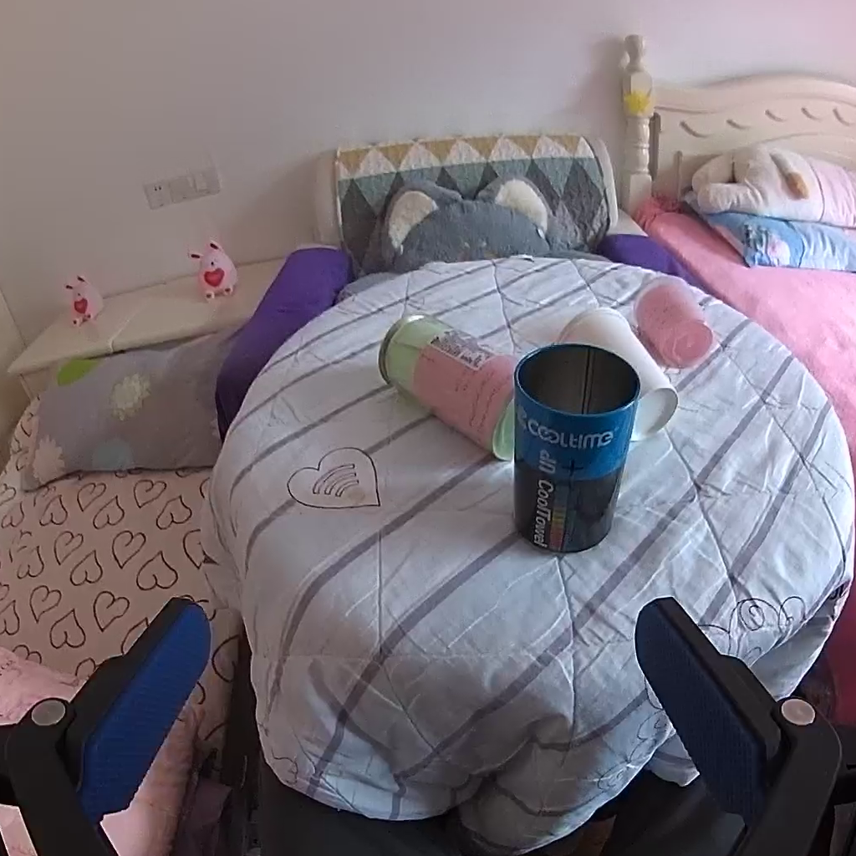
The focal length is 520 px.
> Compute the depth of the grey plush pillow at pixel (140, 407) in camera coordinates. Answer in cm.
105.0 cm
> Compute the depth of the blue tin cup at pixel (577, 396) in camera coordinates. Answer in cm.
28.9 cm
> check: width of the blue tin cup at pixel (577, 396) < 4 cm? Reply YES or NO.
NO
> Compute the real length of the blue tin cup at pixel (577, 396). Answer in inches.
4.7 in
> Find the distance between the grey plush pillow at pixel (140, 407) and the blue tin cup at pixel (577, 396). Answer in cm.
105.4 cm
